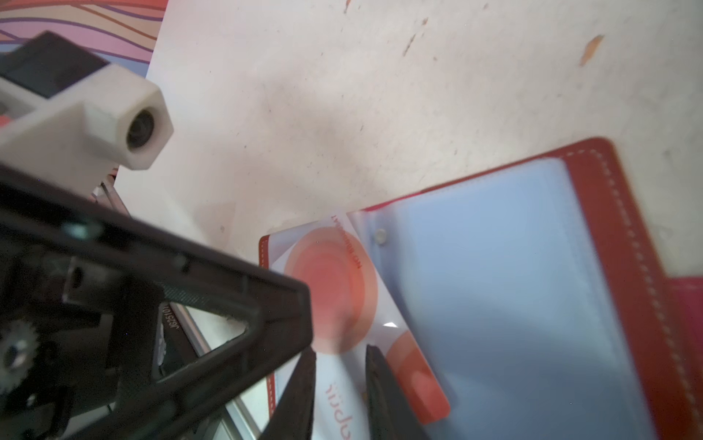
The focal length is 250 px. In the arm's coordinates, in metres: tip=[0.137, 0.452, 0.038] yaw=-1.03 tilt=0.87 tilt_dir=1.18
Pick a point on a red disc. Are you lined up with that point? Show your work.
Red disc: at (331, 289)
Spot straight below the gripper: (351, 351)
Error right in the image ≈ -0.009 m
Error up in the image ≈ 0.023 m
Image right, in the arm's axes = (cos(yaw), sin(yaw)) = (cos(-1.03), sin(-1.03)) = (0.515, -0.857)
Image up, in the arm's axes = (-sin(yaw), cos(yaw)) = (0.857, 0.515)
Move = error right × image right + error up × image up = -0.009 × (0.515, -0.857) + 0.023 × (0.857, 0.515) = (0.015, 0.020) m
Target = tip + move = (0.137, 0.452) + (0.015, 0.020) = (0.152, 0.472) m
Distance to move = √(0.015² + 0.020²) = 0.025 m
Lined up (within 0.02 m)? 0.025 ≥ 0.02, so no
